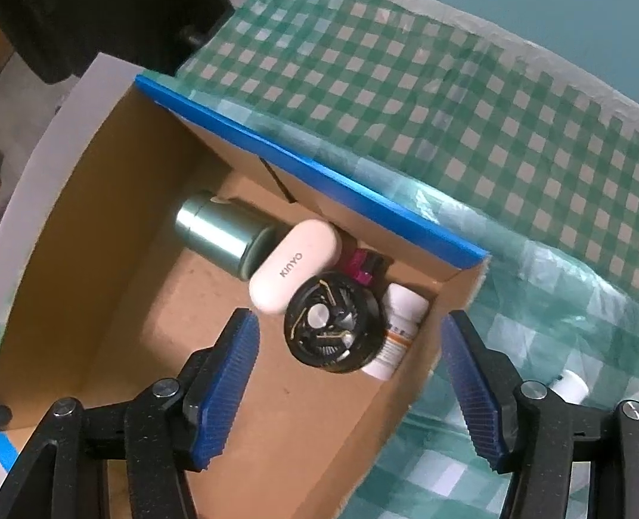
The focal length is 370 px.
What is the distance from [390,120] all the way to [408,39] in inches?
8.12

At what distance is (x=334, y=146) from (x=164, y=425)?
0.24 meters

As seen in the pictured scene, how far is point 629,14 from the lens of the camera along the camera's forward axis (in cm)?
33.1

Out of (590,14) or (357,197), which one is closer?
(357,197)

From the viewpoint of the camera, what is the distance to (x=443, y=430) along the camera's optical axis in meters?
0.23

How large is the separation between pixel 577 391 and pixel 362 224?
0.19 meters

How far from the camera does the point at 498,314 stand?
23.6 cm

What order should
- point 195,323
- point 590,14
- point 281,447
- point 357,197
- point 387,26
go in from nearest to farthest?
1. point 357,197
2. point 281,447
3. point 195,323
4. point 590,14
5. point 387,26

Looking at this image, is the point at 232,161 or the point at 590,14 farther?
the point at 590,14

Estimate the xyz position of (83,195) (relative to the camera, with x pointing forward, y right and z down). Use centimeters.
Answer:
(20.4, -15.7, -3.8)

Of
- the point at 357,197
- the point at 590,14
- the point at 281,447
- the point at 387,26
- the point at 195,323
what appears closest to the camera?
the point at 357,197

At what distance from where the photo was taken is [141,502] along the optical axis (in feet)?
0.16

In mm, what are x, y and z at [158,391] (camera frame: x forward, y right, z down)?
(80, -39, 33)

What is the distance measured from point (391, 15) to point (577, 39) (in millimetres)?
399

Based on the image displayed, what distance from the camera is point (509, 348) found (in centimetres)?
23.1

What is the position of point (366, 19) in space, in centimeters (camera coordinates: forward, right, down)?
(67.7, 9.6, -52.2)

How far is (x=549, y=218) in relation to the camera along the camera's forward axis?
55.6cm

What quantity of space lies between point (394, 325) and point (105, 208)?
0.21 meters

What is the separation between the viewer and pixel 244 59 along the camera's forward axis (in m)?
0.72

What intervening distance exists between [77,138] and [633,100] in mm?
935

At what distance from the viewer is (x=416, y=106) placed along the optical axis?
621 millimetres

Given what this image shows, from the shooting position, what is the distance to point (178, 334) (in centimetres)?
27.5

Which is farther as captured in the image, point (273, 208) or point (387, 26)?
point (387, 26)
